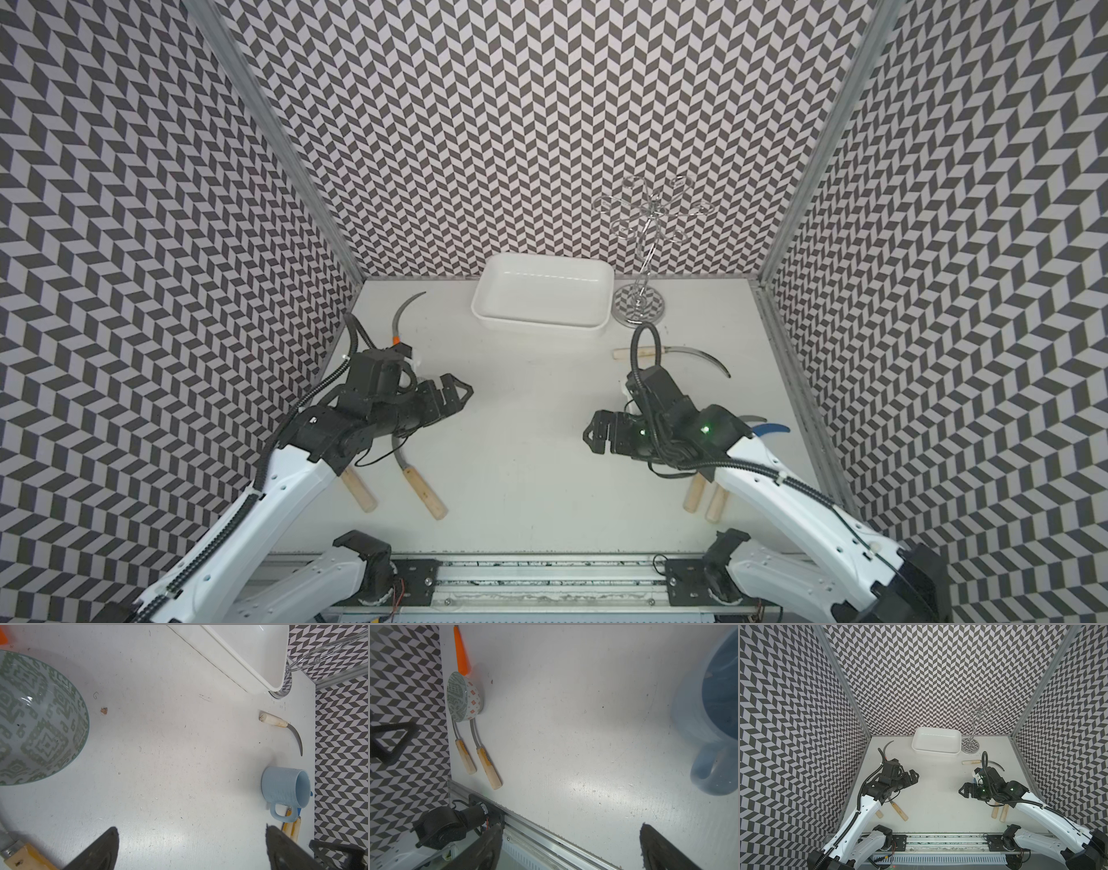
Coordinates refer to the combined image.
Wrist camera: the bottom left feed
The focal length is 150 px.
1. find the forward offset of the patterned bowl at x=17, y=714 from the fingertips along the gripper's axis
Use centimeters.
10.6 centimeters
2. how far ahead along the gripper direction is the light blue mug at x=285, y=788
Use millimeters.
228 millimeters
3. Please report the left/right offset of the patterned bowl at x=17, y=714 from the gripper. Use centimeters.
Left: 19.2 centimeters
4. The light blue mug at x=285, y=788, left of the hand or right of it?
Right
